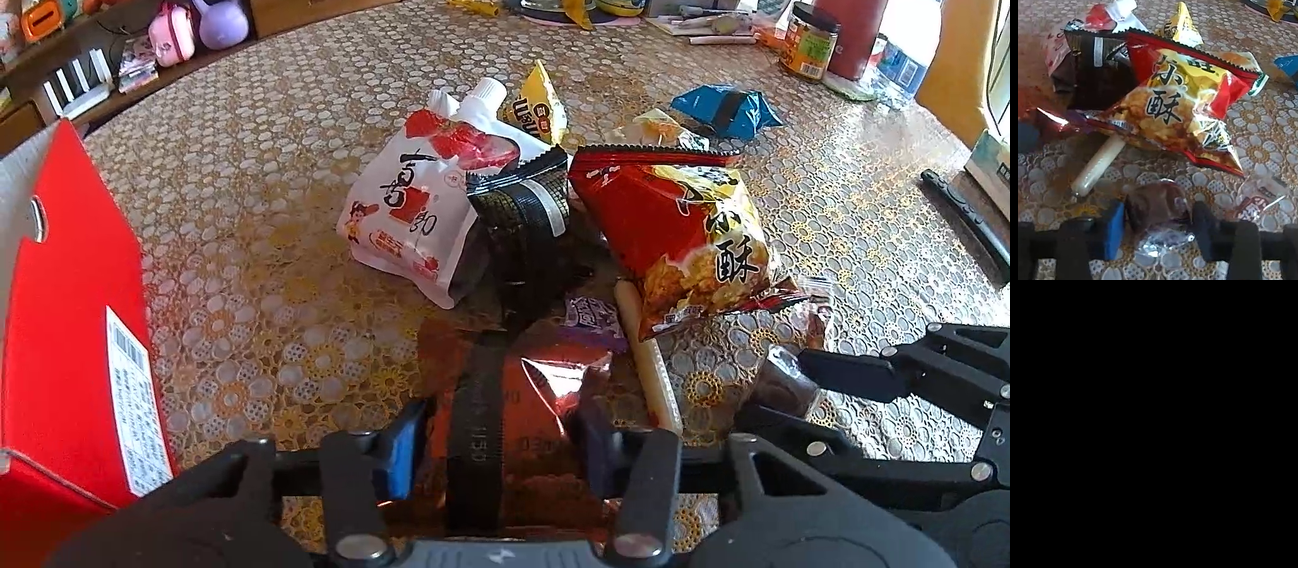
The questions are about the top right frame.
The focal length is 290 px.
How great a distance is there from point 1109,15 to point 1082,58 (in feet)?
0.216

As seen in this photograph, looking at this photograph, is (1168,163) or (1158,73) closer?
(1158,73)

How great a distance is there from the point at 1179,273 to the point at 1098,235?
0.265 feet

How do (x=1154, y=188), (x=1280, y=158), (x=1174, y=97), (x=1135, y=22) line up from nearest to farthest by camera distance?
1. (x=1154, y=188)
2. (x=1174, y=97)
3. (x=1280, y=158)
4. (x=1135, y=22)

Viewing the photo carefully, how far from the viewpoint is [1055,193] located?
18.2 cm

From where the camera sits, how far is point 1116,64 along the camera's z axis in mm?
219

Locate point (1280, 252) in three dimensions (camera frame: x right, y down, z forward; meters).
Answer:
(0.040, 0.037, 0.083)

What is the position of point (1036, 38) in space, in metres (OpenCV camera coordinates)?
(-0.153, -0.128, 0.328)

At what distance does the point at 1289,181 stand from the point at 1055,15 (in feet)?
1.226

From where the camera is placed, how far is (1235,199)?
19.0cm

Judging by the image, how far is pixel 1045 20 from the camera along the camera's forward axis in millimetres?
366

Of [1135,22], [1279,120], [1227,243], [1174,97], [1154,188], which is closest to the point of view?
[1227,243]

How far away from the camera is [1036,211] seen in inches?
6.72

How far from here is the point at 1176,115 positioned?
0.169m

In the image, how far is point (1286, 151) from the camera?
228 millimetres

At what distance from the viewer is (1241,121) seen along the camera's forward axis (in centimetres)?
24.8

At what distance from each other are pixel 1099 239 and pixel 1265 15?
49.0 cm

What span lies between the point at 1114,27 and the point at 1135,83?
0.190 ft

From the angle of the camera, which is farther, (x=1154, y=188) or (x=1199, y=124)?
(x=1199, y=124)

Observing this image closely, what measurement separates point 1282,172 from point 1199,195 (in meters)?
0.073

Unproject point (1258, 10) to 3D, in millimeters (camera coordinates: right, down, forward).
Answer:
(181, -233, 464)

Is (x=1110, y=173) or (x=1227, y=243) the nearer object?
(x=1227, y=243)

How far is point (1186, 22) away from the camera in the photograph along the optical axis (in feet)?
0.960
